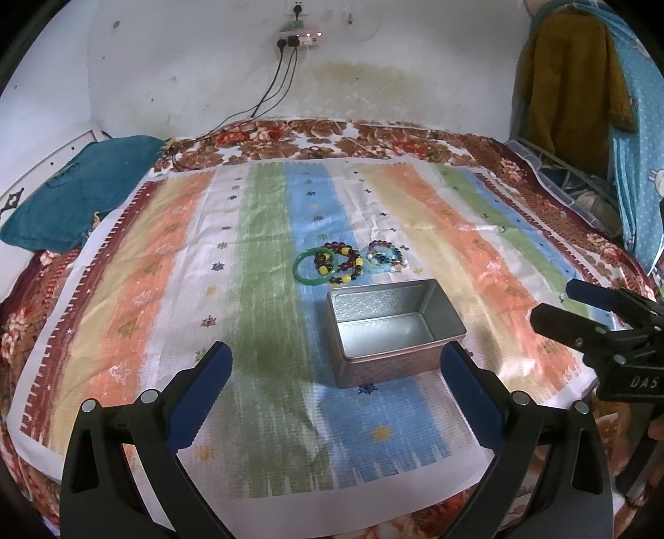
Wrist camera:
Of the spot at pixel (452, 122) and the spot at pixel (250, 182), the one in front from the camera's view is the spot at pixel (250, 182).
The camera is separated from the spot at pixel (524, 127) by 90.5 centimetres.
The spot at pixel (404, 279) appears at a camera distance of 39.7 centimetres.
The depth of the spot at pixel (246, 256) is 41.6 centimetres.
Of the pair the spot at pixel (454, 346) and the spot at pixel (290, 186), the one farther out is the spot at pixel (290, 186).
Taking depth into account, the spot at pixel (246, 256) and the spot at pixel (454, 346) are 38.1 centimetres apart.
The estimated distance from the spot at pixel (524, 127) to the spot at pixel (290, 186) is 128.2 centimetres.
